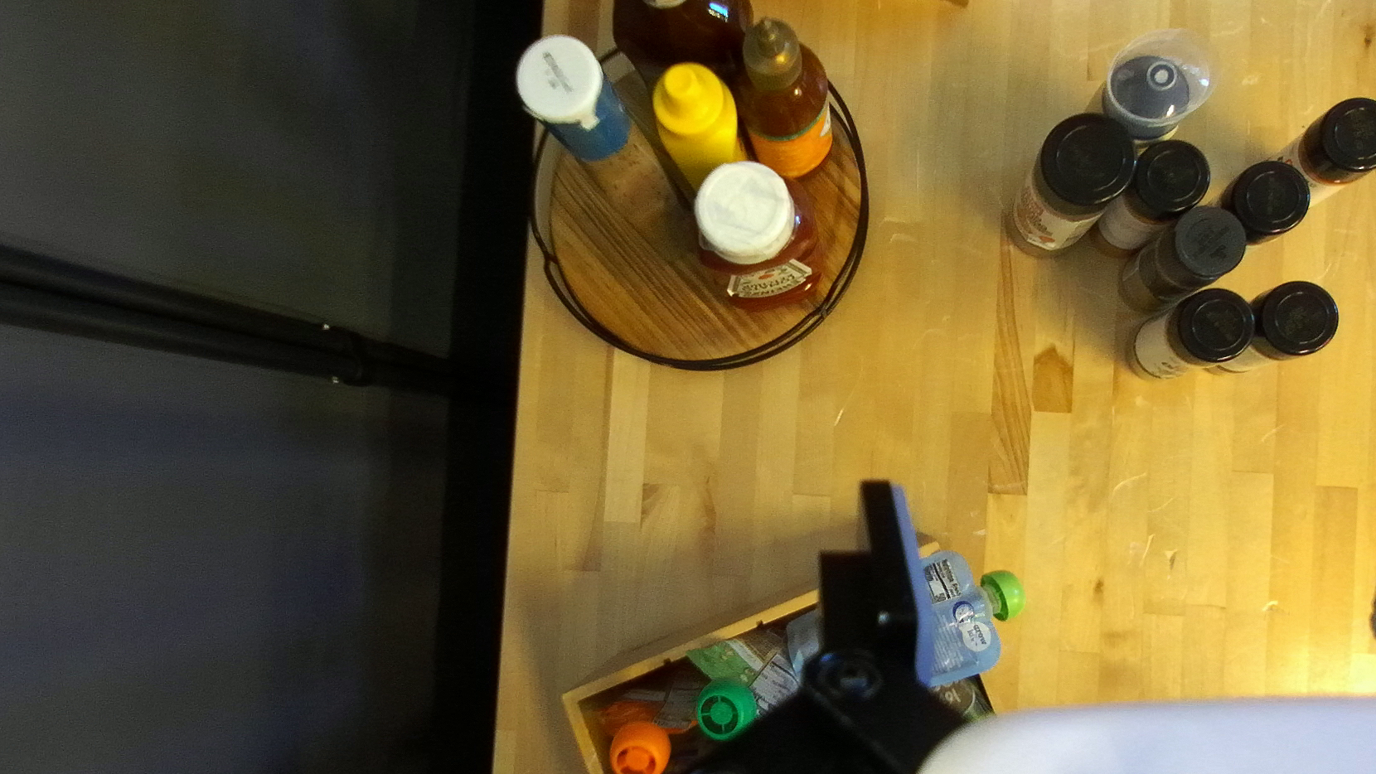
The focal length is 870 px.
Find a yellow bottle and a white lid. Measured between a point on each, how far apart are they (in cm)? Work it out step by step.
Yellow bottle: pixel (694, 103), depth: about 48.0 cm
White lid: pixel (743, 196), depth: about 47.2 cm
Gap across the image: about 6.1 cm
Depth gap = 48.0 - 47.2 = 0.8 cm
Total distance = sqrt(gap across the image^2 + depth gap^2) = sqrt(6.1^2 + 0.8^2) = 6.2 cm
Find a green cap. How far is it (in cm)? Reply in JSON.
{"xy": [727, 706], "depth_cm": 47.8}
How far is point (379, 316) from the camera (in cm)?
76.2
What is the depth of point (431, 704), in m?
0.85
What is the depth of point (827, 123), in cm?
56.6
